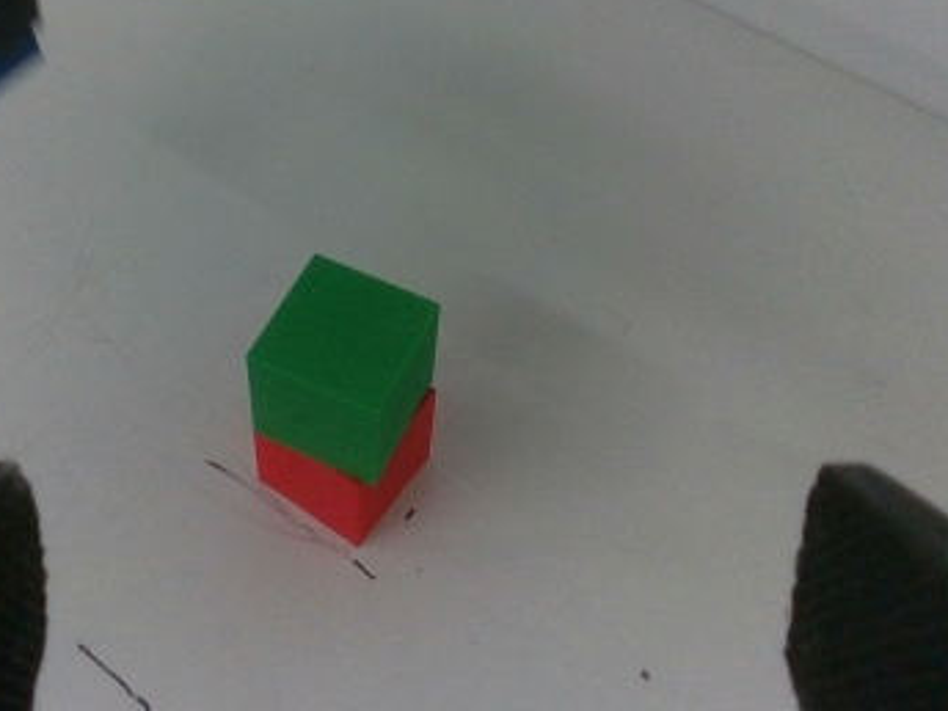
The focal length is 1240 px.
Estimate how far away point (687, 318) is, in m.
0.551
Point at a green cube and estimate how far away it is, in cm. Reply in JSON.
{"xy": [343, 351], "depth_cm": 41.6}
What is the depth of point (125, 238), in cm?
57.4
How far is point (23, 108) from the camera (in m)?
0.626
